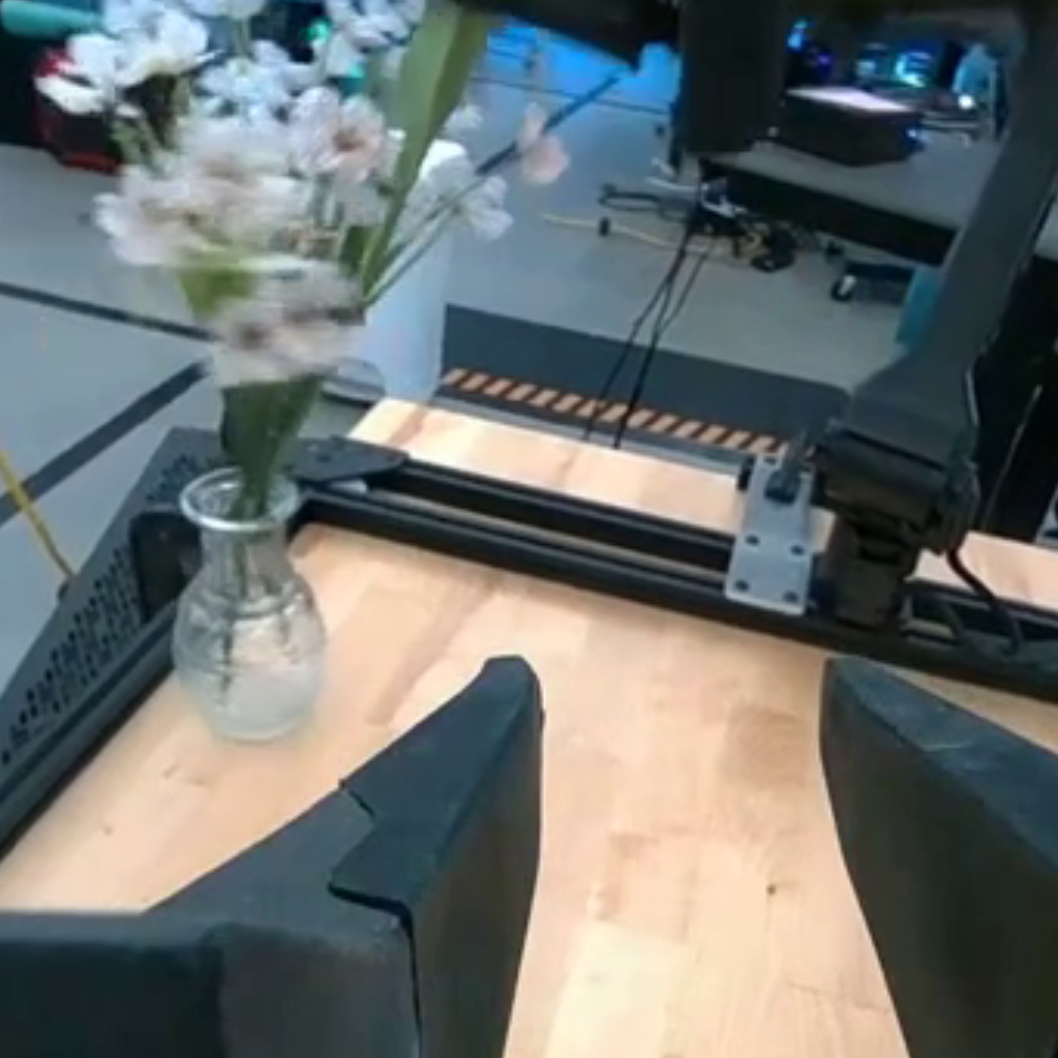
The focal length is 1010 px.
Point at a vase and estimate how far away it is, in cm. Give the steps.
Location: (246, 618)
Edges: (178, 605), (314, 605)
Span in pixels = 314 − 178 = 136 px
Actual span ≈ 6.2 cm
Depth = focal length × actual span / span in pixels = 1010 × 6.2 / 136 = 46.0 cm
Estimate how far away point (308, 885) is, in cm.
6.1
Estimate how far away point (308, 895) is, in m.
0.06
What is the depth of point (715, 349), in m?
3.21
